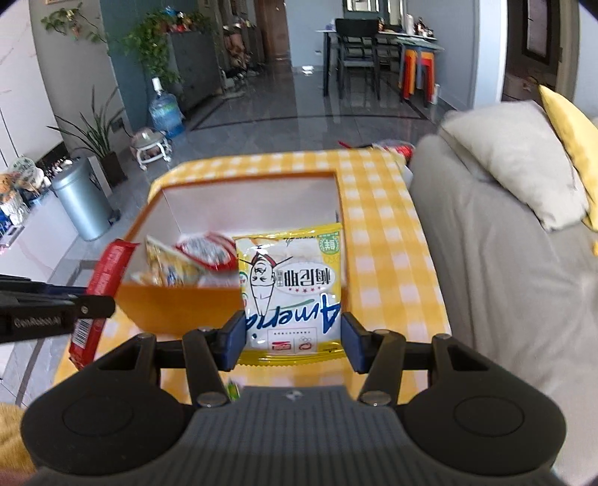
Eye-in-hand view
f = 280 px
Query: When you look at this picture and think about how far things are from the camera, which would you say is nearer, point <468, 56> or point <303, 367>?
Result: Point <303, 367>.
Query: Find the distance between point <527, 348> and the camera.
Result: 0.31 m.
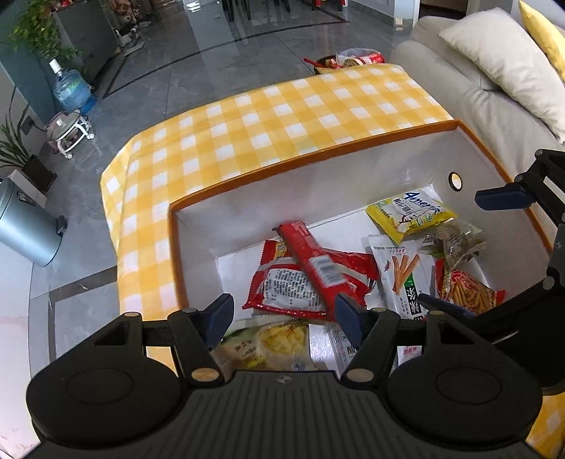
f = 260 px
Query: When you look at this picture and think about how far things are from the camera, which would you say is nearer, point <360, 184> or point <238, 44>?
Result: Point <360, 184>.
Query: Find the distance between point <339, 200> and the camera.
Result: 0.27 m.
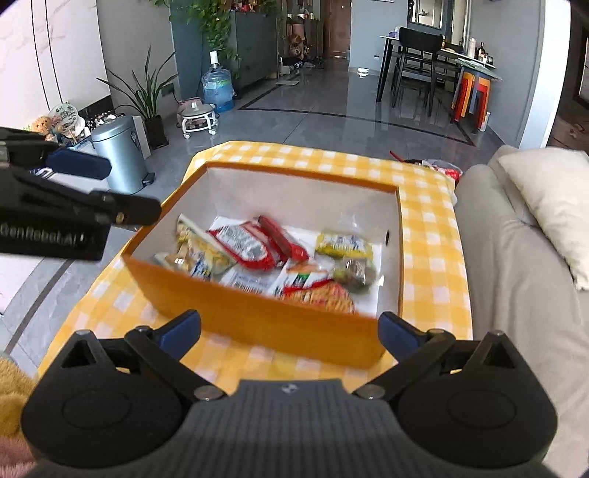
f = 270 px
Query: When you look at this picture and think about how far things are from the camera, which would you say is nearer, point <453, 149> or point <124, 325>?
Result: Point <124, 325>.
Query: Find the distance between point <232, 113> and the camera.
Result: 2.17 m.
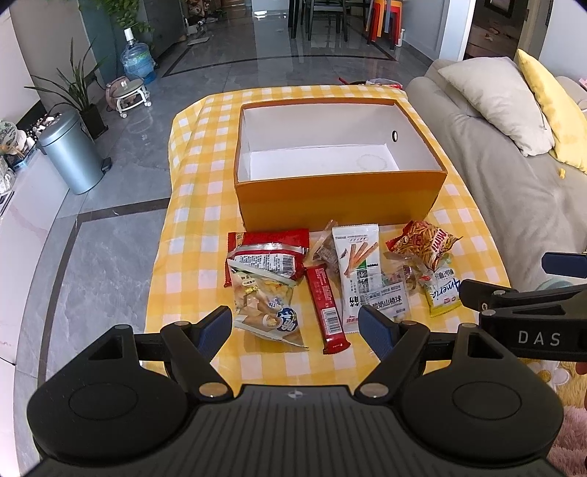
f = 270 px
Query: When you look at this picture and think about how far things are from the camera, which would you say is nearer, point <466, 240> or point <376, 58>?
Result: Point <466, 240>.
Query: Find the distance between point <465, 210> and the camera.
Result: 0.44 m.
